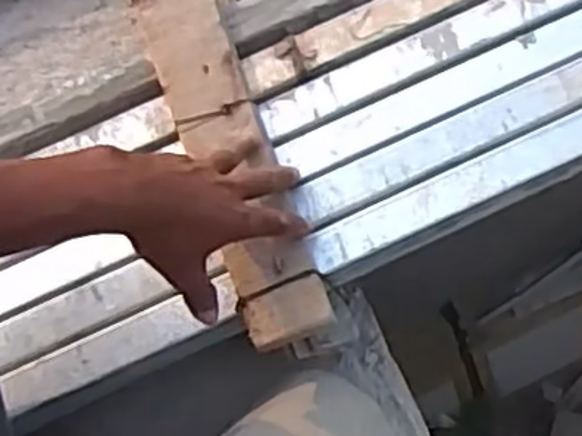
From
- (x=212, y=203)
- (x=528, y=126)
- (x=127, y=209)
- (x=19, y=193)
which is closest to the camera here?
(x=19, y=193)

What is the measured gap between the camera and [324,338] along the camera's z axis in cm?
77.1

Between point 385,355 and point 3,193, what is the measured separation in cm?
43.9

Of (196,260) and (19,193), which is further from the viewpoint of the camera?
(196,260)

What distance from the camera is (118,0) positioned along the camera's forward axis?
987 millimetres

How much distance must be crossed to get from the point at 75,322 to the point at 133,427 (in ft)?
0.524

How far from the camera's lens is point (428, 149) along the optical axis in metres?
0.729

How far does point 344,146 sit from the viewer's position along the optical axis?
2.441 feet

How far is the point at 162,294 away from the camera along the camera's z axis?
0.729 metres

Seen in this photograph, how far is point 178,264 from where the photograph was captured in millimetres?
601

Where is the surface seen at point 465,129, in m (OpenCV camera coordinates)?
(0.146, -0.074, 0.728)

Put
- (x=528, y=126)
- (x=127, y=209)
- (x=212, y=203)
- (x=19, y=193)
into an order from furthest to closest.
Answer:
(x=528, y=126) > (x=212, y=203) > (x=127, y=209) > (x=19, y=193)

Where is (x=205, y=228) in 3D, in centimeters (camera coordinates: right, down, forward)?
(-5.4, 0.8, 60.7)

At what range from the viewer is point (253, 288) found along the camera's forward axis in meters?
0.702

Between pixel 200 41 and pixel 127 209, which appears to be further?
pixel 200 41

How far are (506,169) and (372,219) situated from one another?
117 mm

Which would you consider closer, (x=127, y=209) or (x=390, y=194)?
(x=127, y=209)

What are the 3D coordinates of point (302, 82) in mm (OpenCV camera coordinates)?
(13, -113, 764)

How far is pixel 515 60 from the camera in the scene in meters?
0.739

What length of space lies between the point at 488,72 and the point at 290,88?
0.168 metres

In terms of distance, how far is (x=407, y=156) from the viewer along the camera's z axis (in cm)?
73.1

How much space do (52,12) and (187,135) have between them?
317 millimetres

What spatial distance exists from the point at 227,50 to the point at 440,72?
178 millimetres
